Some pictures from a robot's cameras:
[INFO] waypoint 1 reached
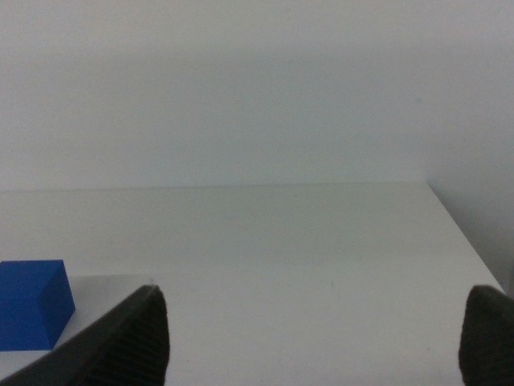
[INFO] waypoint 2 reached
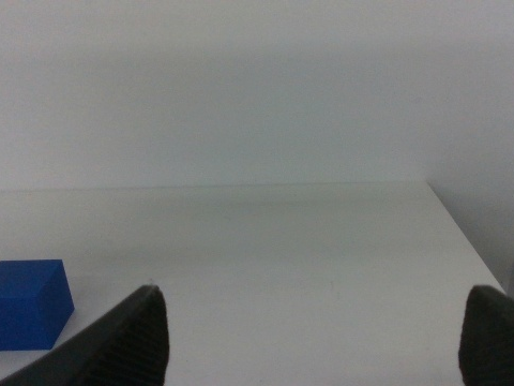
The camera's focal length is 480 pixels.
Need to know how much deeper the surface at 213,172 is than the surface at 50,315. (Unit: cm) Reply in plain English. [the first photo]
The depth of the surface at 213,172 exceeds that of the surface at 50,315 by 28.5 centimetres.
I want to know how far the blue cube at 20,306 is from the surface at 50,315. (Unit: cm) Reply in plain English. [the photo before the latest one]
The actual distance between the blue cube at 20,306 and the surface at 50,315 is close to 2.6 centimetres.
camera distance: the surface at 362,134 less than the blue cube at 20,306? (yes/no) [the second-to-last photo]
no
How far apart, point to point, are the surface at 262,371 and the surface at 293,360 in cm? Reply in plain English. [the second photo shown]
The 3D distance between the surface at 262,371 and the surface at 293,360 comes to 2.6 centimetres.
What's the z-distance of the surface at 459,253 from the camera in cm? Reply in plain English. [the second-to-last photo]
Measured from the camera, the surface at 459,253 is 49.2 centimetres away.
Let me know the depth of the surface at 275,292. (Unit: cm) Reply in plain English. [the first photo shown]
Looking through the camera, the surface at 275,292 is about 44.1 centimetres away.
